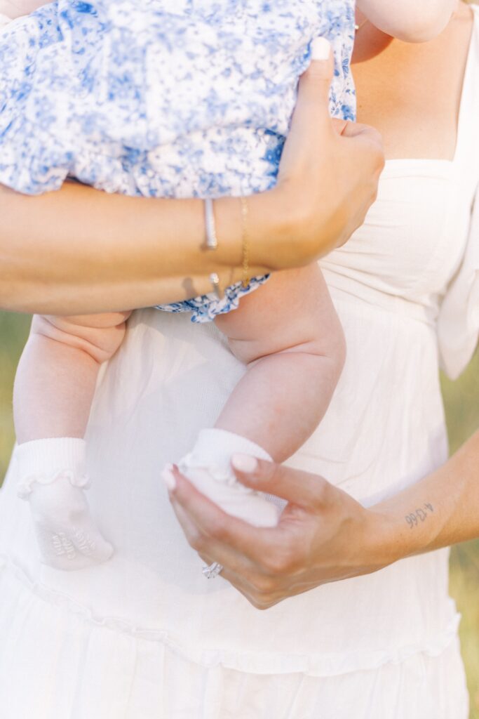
The distance from the camera to the white baby sock near (x=59, y=502) is 87.3 cm.
Of the spot at (x=7, y=281) and the spot at (x=117, y=551), the more remote from the camera is the spot at (x=117, y=551).
By my estimate, the silver beaded bracelet near (x=212, y=243) is 79.0 cm from the camera.
